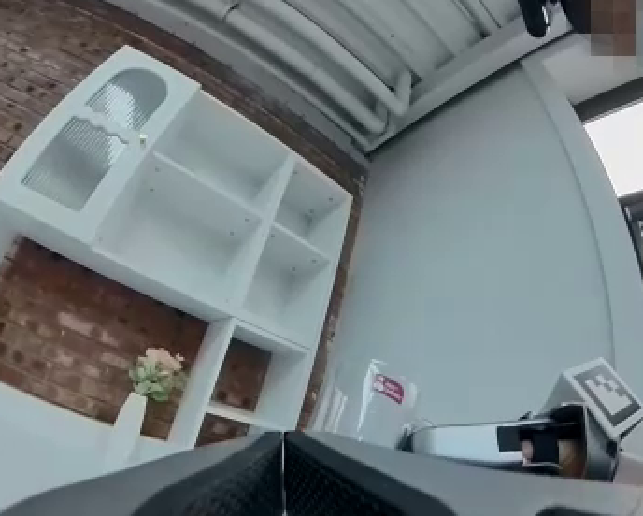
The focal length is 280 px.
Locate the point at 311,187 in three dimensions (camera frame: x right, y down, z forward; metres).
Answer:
(-0.039, -0.287, 1.155)

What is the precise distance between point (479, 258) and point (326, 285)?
1.882ft

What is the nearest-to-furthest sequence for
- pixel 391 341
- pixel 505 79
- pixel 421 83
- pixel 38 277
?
pixel 38 277
pixel 391 341
pixel 505 79
pixel 421 83

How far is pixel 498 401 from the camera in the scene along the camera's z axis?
0.711 m

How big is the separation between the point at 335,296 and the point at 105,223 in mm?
1062

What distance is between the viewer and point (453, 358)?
0.885 meters

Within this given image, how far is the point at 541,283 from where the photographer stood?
792mm

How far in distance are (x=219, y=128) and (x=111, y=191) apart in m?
0.515

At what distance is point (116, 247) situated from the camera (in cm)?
76.9

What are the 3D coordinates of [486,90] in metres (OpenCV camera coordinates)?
(0.912, -0.919, 1.379)

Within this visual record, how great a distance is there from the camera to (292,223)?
1262 millimetres

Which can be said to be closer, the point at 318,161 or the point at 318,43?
the point at 318,43

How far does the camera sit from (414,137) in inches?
66.59

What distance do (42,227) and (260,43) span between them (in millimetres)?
1271

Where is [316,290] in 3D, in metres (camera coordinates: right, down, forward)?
(-0.015, 0.116, 1.001)

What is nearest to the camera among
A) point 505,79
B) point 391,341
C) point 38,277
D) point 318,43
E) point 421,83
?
point 38,277

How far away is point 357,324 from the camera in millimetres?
1277

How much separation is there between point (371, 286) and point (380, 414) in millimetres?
1176

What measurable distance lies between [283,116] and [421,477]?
5.639ft

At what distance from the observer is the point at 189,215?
935mm

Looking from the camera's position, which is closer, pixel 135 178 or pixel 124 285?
pixel 135 178

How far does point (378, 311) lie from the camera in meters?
1.228

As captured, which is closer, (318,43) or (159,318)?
(159,318)
